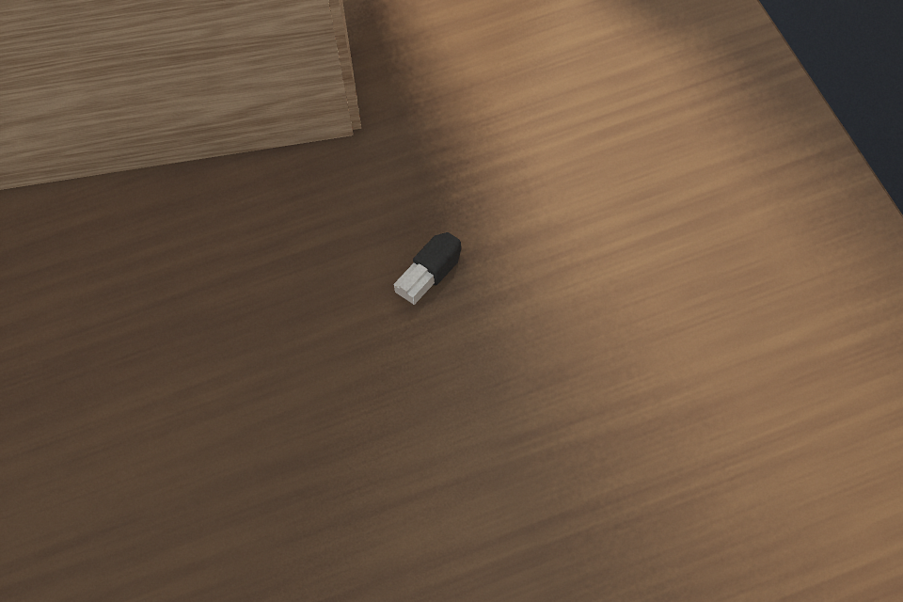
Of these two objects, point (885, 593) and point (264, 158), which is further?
point (264, 158)

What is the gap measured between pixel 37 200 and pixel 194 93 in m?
0.102

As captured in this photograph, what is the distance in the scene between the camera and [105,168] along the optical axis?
73.3cm

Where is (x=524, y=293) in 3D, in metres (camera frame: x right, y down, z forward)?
(0.033, -0.004, 0.688)

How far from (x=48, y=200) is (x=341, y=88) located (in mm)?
156

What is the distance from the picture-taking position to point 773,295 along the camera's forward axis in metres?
0.680

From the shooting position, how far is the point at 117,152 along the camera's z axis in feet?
2.375

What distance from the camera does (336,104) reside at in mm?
718

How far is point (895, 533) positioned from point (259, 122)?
0.346 metres

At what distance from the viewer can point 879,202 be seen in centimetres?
70.3

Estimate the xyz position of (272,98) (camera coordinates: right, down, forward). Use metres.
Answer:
(-0.085, -0.096, 0.707)

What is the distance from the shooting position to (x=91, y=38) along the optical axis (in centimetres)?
65.5

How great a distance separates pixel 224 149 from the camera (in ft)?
2.406

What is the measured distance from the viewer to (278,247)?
27.93 inches

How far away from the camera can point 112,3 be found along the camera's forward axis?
0.640 m

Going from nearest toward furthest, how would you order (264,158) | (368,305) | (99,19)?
(99,19)
(368,305)
(264,158)

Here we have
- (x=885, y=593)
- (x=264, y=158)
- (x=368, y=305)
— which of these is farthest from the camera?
(x=264, y=158)

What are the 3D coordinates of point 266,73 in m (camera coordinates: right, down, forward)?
(-0.085, -0.105, 0.692)

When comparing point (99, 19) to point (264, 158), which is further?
point (264, 158)

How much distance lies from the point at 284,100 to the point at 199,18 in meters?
0.069

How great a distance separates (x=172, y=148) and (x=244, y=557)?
0.212 metres

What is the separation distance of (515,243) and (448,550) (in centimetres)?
15.6

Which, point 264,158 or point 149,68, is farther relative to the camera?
point 264,158
